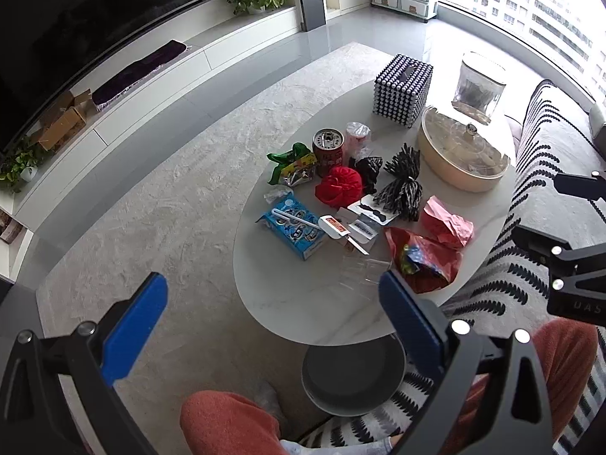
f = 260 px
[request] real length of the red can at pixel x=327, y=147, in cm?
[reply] 8.1
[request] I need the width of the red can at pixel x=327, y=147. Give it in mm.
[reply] 55
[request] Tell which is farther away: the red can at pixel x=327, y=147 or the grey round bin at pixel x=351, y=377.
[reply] grey round bin
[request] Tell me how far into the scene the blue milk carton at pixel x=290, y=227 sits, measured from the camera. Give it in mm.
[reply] 444
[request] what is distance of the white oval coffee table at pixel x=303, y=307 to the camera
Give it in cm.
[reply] 40.4
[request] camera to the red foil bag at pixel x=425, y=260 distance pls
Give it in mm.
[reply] 325
